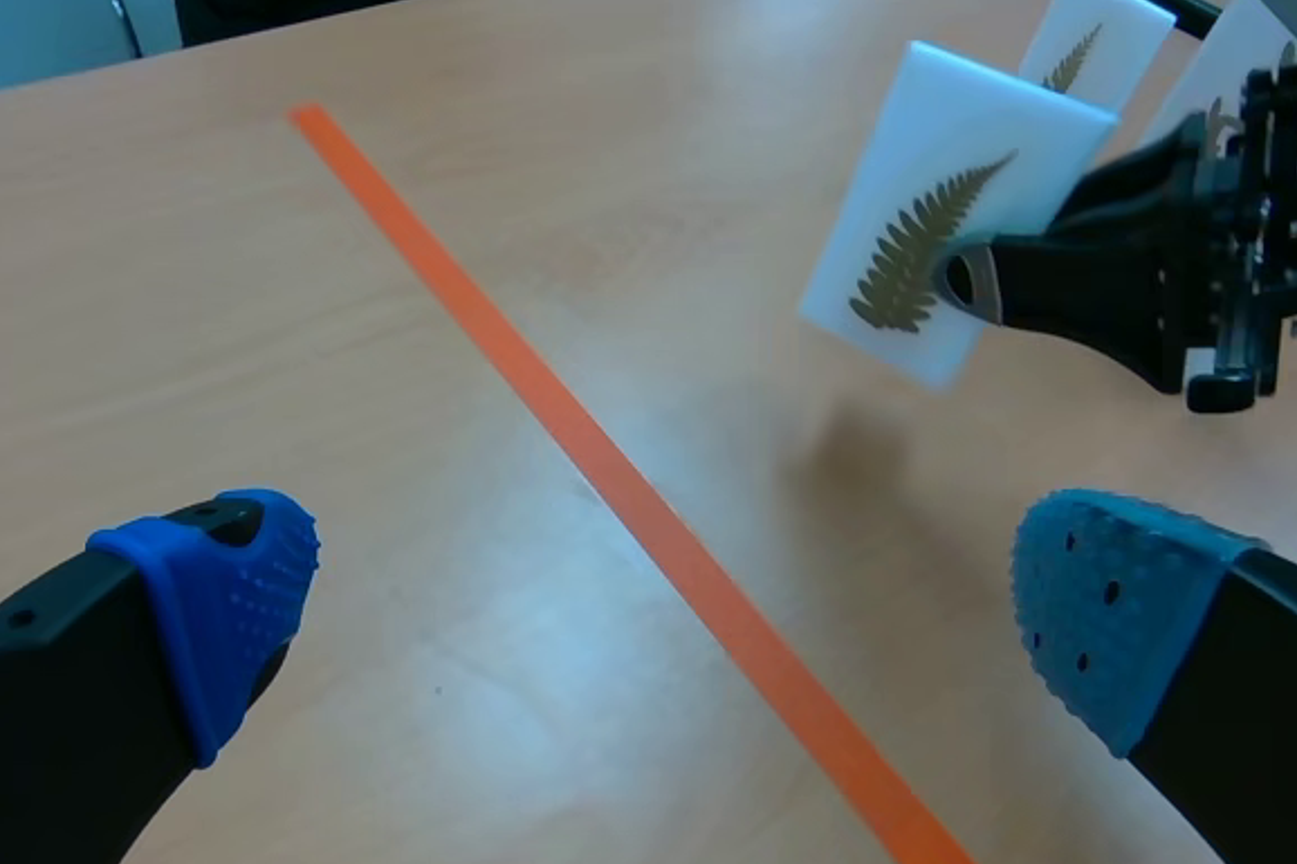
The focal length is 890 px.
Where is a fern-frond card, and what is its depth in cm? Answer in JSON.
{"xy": [974, 151], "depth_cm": 26.3}
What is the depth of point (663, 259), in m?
0.424
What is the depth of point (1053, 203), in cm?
26.2
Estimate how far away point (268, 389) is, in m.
0.360
